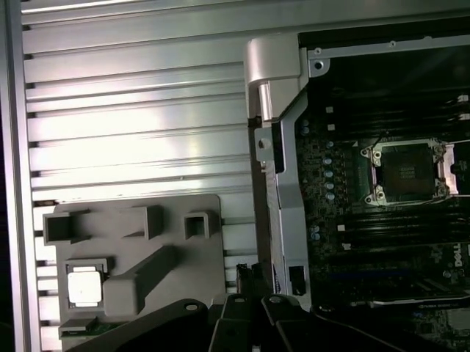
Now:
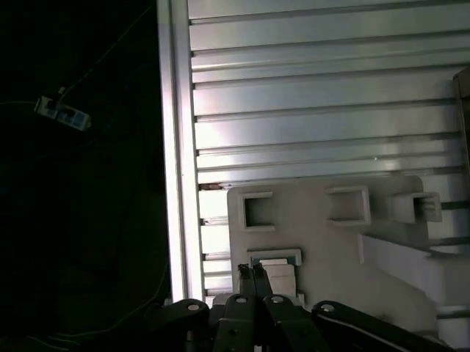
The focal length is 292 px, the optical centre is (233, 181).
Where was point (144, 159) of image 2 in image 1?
hidden
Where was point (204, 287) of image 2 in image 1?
[38, 290]
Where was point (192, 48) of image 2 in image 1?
[27, 81]
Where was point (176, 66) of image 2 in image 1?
[15, 97]
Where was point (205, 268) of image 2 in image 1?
[38, 273]
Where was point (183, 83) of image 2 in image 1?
[20, 113]
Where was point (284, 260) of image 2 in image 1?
[93, 268]
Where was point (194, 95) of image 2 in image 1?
[30, 123]
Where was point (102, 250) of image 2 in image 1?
hidden
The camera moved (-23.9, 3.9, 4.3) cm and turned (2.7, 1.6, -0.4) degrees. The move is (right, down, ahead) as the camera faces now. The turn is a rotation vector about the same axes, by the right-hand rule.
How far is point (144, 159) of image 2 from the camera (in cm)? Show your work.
Same point in image 1: hidden, so can't triangulate
Estimated depth ≈ 114.6 cm
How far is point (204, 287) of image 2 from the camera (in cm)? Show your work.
Same point in image 1: (38, 290)
Lens distortion: small
Corrected for the turn = (38, 290) rotated by (-2.7, -1.6, 0.4) degrees = (21, 307)
Disparity in x = 21 − 204 = -183 px
Pixels from centre = 21 − 233 = -212 px
Depth = (focal length × move right − pixels from centre × move ahead) ÷ disparity = (292 × (-23.9) − (-212) × 4.3) ÷ (-183) = (-6978.8 − (-911.6)) ÷ (-183) = -6067.2 ÷ (-183) = 33.2 cm
